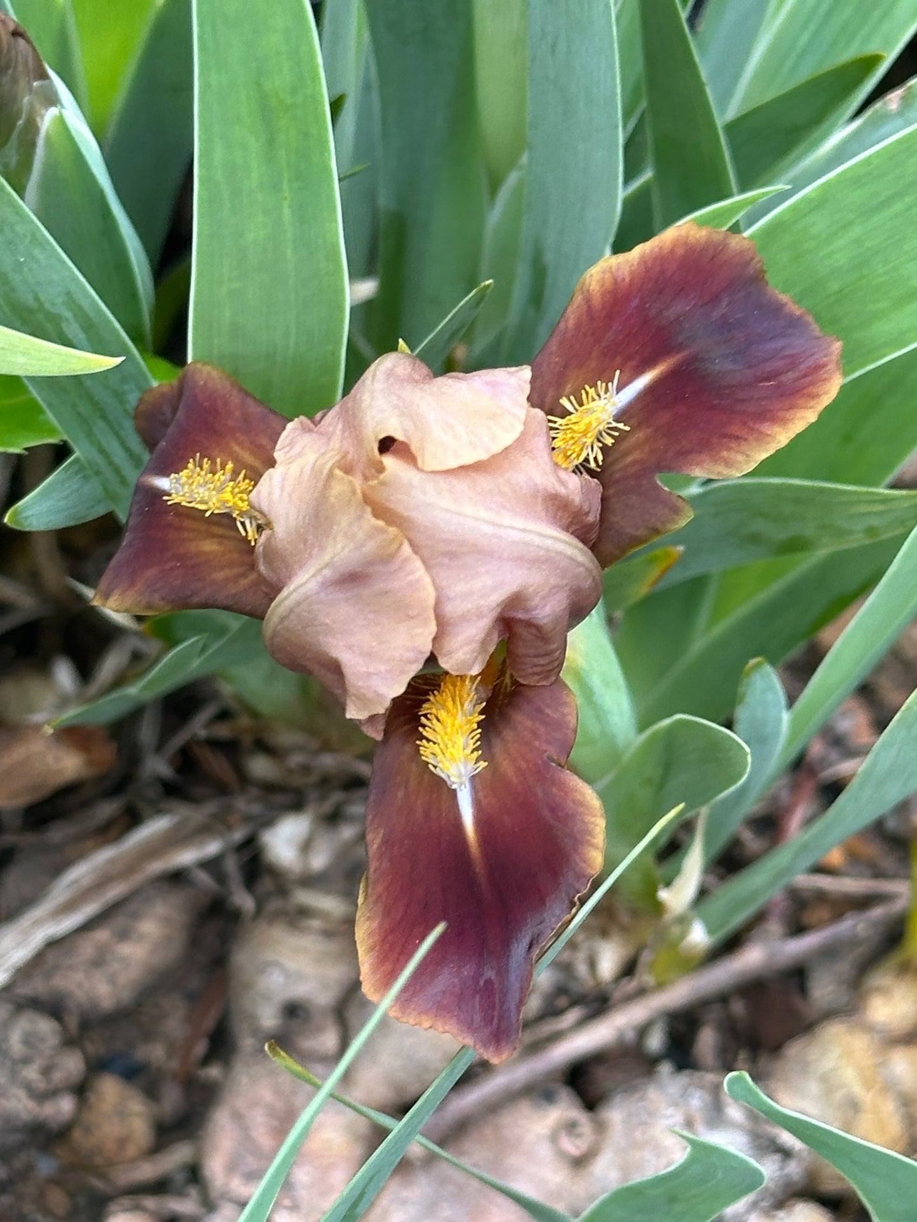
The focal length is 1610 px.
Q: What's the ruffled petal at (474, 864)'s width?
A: About 1.9 cm.
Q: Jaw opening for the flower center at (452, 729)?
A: Around 0.5 cm across.
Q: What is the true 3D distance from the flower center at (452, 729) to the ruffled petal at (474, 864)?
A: About 1.2 cm.
